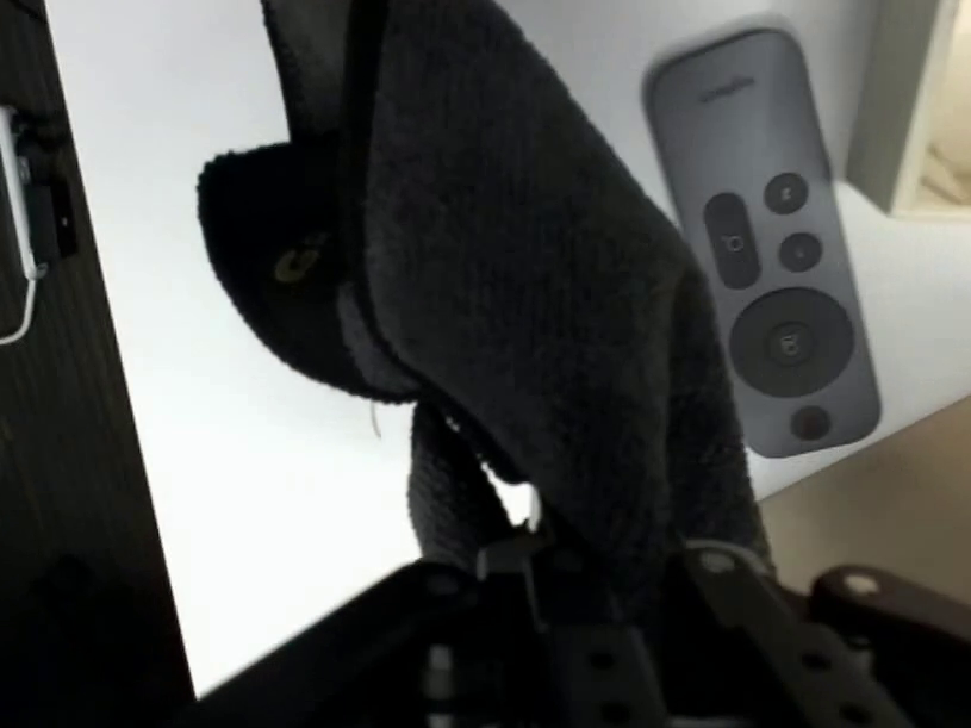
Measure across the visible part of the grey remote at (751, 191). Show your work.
Physical size ≈ 13.8 cm
Endpoints: (715, 45), (815, 450)
Size in pixels = √((815 - 715)² + (450 - 45)²) = 417 px
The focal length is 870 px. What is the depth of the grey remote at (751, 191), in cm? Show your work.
Distance from the camera = focal length × physical size / size in pixels = 870 × 13.8 / 417 = 28.8 cm
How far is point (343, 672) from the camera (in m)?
0.101
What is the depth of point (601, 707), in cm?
8.9
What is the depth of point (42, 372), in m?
1.331
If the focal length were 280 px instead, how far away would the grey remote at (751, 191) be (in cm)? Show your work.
Distance from the camera = focal length × physical size / size in pixels = 280 × 13.8 / 417 = 9.3 cm
